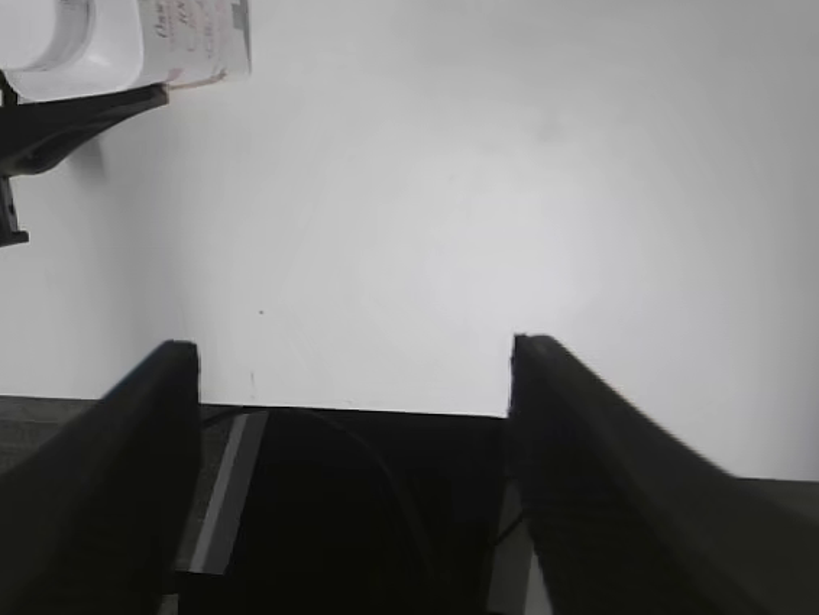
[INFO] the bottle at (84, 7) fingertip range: 6.5 in
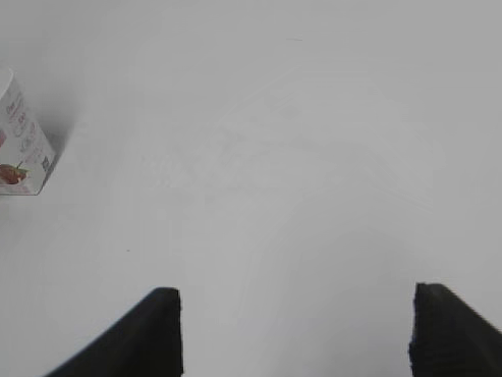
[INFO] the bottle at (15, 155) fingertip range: 14.2 in
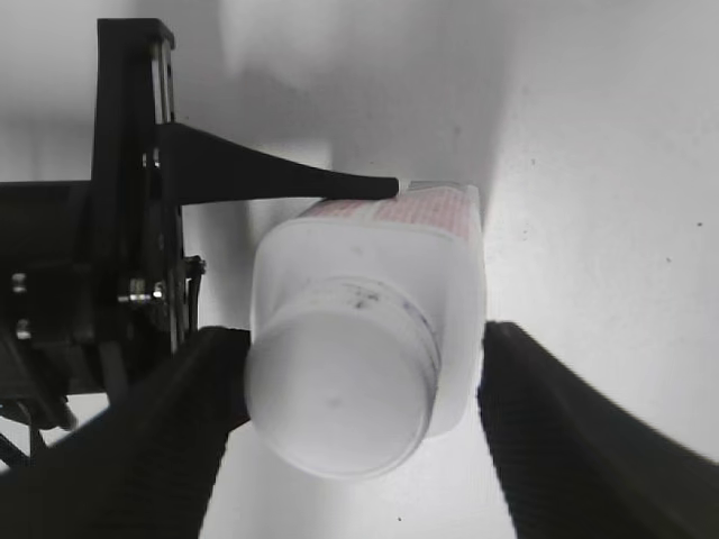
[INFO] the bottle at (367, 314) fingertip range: 0.8 in
